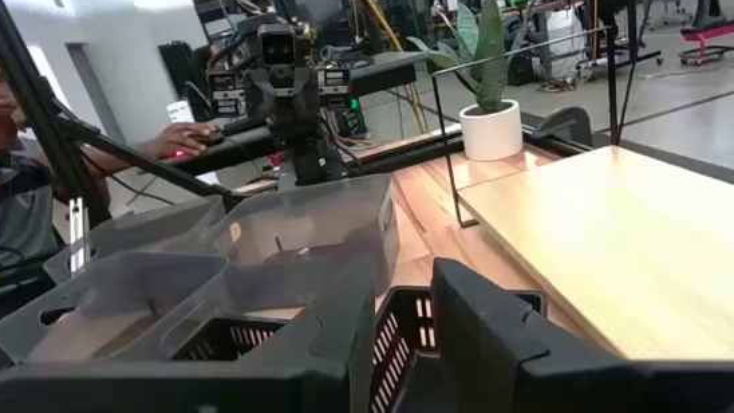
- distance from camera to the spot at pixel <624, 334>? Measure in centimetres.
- It's roughly 27.0 centimetres from the lens.
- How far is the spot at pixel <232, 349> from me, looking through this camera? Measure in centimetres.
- Looks like 39.0 centimetres.
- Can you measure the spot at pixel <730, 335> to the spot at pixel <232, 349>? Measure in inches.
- Close to 14.3 inches.
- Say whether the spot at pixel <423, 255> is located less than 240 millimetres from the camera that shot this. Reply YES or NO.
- NO.
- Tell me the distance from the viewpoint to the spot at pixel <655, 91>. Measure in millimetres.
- It's about 3085 millimetres away.
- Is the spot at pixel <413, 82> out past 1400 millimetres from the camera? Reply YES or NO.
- NO.
